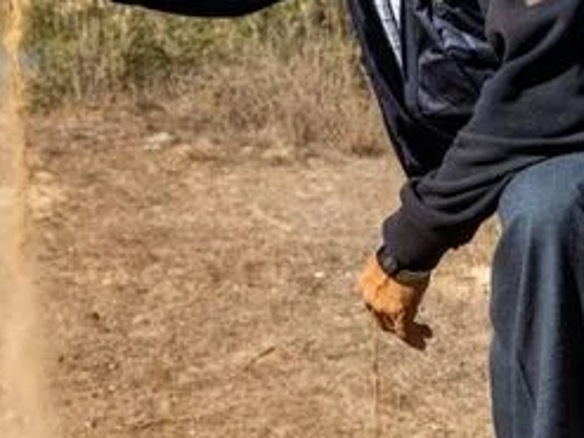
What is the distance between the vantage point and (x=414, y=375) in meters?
4.60

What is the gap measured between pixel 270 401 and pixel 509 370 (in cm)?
248

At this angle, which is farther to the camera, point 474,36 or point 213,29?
point 213,29

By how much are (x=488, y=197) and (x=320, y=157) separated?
5858mm

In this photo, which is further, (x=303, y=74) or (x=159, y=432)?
(x=303, y=74)

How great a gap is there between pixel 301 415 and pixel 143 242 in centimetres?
210

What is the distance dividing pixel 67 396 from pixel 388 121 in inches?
97.1

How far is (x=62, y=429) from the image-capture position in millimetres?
4197

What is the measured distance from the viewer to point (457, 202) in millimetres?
1984

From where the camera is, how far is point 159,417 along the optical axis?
4270 millimetres

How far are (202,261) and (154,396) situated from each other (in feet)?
4.79

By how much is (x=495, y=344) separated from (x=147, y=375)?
2821mm

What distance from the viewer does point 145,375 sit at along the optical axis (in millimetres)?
4671

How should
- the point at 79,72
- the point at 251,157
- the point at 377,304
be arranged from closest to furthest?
the point at 377,304
the point at 251,157
the point at 79,72

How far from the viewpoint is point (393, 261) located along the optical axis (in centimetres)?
212

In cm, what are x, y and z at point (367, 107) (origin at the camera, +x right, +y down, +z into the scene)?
(48, -71, 841)

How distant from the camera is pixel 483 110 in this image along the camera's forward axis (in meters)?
1.92

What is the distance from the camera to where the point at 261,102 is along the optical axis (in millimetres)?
8477

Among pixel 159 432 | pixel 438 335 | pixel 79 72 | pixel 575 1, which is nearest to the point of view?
pixel 575 1

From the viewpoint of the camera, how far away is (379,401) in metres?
4.25

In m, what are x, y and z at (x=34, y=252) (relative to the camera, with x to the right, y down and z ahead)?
(-1.19, 0.16, 6.00)

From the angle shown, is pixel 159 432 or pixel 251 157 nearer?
pixel 159 432

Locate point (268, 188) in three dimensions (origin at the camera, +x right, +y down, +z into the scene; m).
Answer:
(-0.13, -0.17, 7.12)
